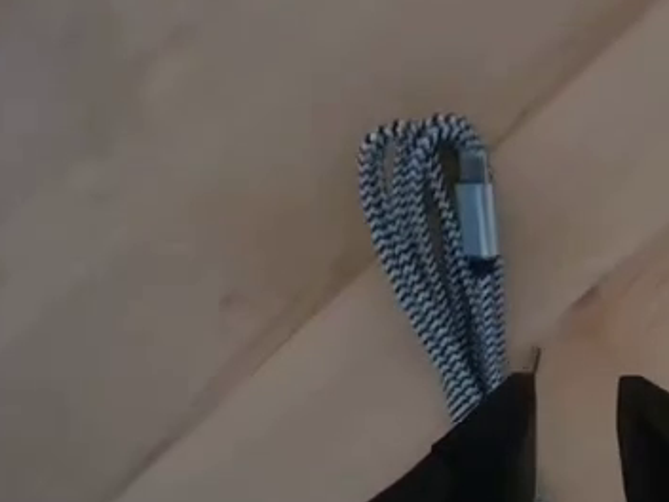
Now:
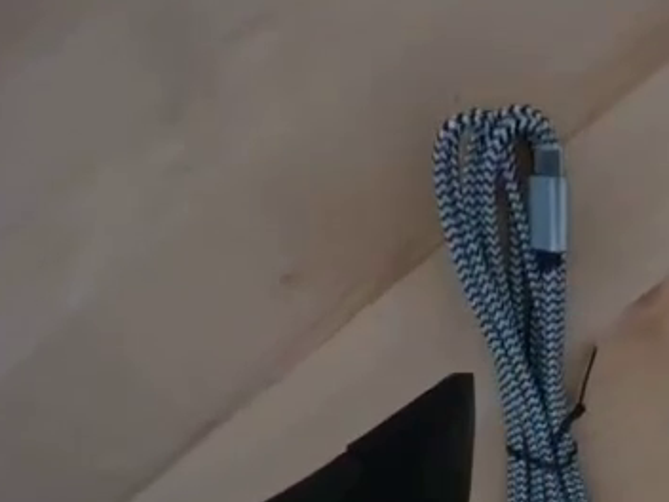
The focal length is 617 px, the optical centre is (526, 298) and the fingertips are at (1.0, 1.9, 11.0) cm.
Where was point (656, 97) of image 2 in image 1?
[583, 97]
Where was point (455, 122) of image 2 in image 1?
[377, 135]
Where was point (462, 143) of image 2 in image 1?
[387, 155]
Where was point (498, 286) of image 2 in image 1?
[435, 294]
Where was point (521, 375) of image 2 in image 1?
[464, 381]
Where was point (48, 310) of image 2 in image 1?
out of view
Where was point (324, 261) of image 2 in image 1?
[261, 279]
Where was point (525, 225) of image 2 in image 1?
[456, 232]
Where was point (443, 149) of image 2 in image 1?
[368, 161]
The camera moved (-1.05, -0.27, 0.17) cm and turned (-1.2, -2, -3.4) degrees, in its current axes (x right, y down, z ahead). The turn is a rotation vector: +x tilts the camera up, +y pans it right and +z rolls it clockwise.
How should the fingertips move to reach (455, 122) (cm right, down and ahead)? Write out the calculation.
In image 1: (377, 135)
Lens distortion: small
With the camera's turn undone = (377, 135) rotated by (1.2, 2, 3.4) degrees = (409, 114)
Parallax in x = 409 - 455 = -46 px
Pixels from centre = 409 - 526 = -117 px
Depth = (focal length * move right - pixels from centre * move ahead) / parallax = (617 * (-1.05) - (-117) * 0.17) / (-46) = (-647.85 - (-19.89)) / (-46) = -627.96 / (-46) = 13.7 cm
Right of the camera = (x - centre x) * depth / focal length = (455 - 526) * 13.7 / 617 = -1.6 cm
Down from the camera = (y - centre y) * depth / focal length = (122 - 298) * 13.7 / 617 = -3.9 cm
Offset = (right, down, depth) - fingertips = (-1.6, -3.9, 13.7) - (1.0, 1.9, 11.0) = (-2.6, -5.8, 2.7) cm
Between the fingers? no
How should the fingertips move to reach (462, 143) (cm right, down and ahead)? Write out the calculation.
In image 1: (387, 155)
Lens distortion: small
With the camera's turn undone = (387, 155) rotated by (1.2, 2, 3.4) degrees = (418, 135)
Parallax in x = 418 - 462 = -44 px
Pixels from centre = 418 - 526 = -108 px
Depth = (focal length * move right - pixels from centre * move ahead) / parallax = (617 * (-1.05) - (-108) * 0.17) / (-44) = (-647.85 - (-18.36)) / (-44) = -629.49 / (-44) = 14.3 cm
Right of the camera = (x - centre x) * depth / focal length = (462 - 526) * 14.3 / 617 = -1.5 cm
Down from the camera = (y - centre y) * depth / focal length = (143 - 298) * 14.3 / 617 = -3.6 cm
Offset = (right, down, depth) - fingertips = (-1.5, -3.6, 14.3) - (1.0, 1.9, 11.0) = (-2.5, -5.5, 3.3) cm
Between the fingers? no
